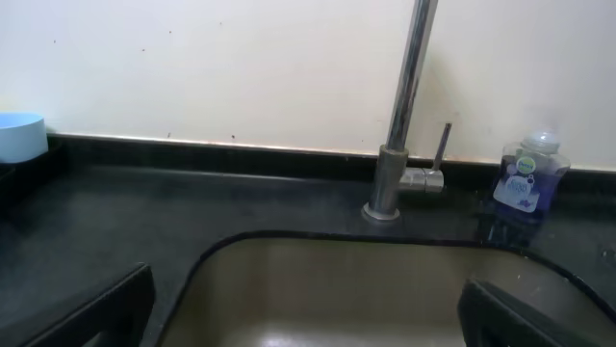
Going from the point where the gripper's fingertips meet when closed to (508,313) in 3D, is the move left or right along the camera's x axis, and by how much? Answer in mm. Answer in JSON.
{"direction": "right", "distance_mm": 48}

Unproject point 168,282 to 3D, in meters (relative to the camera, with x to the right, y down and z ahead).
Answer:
(-0.129, 0.100, 0.294)

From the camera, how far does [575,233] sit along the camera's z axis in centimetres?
42.9

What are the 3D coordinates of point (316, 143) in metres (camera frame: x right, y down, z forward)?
(0.015, -0.052, 0.491)

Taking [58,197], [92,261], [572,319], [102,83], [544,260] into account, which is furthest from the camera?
[102,83]

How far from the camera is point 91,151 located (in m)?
0.48

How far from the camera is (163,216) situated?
1.287 feet

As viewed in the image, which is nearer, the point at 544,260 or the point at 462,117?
the point at 544,260

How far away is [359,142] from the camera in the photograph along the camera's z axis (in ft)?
1.61

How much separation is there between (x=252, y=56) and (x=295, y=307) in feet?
1.14

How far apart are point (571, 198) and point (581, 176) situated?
3.9cm

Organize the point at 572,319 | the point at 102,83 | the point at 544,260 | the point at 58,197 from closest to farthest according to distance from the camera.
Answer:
the point at 572,319
the point at 544,260
the point at 58,197
the point at 102,83

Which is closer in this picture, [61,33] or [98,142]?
[61,33]

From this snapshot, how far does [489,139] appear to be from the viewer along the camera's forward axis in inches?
19.55

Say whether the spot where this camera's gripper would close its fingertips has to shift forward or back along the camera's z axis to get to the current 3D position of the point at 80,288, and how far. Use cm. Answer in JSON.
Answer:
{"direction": "forward", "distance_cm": 19.1}

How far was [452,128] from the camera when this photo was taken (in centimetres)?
48.7

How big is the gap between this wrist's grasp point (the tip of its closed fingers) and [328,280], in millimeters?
325

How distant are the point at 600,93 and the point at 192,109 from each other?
607 millimetres

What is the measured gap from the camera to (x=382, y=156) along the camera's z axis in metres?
0.39

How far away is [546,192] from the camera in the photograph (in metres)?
0.44

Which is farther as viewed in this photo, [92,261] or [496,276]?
[496,276]

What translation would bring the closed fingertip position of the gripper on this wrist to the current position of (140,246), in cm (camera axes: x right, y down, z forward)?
(-18.3, 4.2, 24.6)

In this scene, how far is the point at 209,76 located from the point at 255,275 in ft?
0.91

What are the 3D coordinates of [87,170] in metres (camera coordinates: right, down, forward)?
(-0.333, -0.010, 0.475)

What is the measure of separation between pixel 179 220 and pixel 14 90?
1.053 feet

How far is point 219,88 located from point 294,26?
13.4 cm

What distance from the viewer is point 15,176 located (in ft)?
1.26
